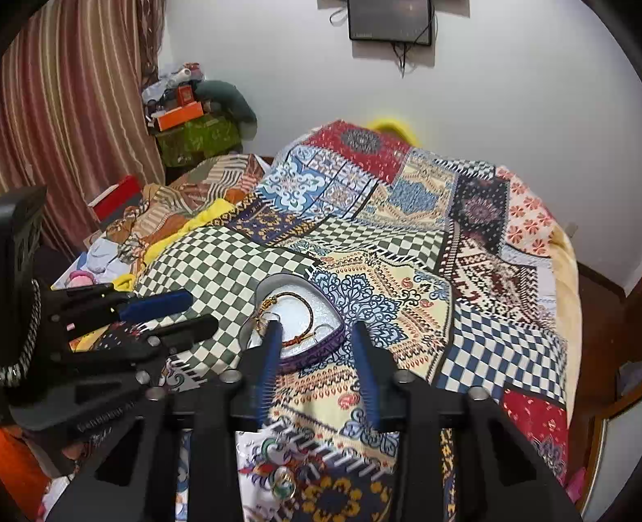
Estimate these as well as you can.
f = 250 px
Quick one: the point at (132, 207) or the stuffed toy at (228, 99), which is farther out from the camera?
the stuffed toy at (228, 99)
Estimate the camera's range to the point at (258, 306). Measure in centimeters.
~25 cm
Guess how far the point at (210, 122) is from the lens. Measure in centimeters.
~130 cm
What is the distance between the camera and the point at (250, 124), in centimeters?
~153 cm
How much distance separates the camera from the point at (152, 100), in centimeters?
~116 cm
